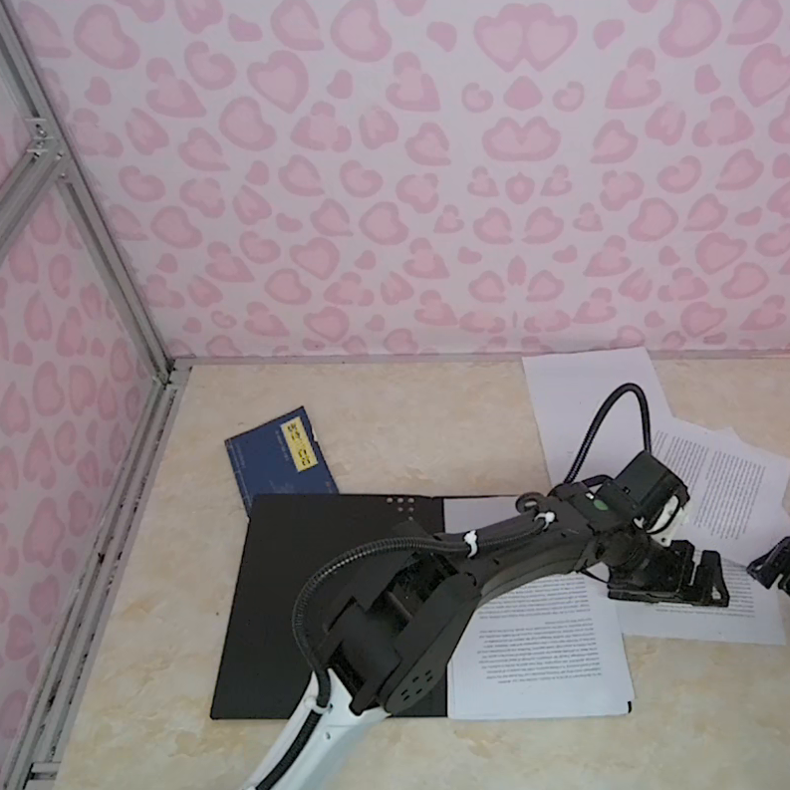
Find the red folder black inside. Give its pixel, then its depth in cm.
(286, 524), 104.2 cm
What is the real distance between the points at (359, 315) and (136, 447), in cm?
41.1
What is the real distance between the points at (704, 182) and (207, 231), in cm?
70.9
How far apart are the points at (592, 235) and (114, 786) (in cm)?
92.4
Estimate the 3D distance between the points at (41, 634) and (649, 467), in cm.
79.6
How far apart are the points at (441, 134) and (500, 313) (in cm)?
31.4
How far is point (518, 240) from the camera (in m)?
1.10
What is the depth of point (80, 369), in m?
1.05
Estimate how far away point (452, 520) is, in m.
1.03
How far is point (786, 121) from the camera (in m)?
0.96
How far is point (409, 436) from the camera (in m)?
1.13
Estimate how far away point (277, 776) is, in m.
0.62
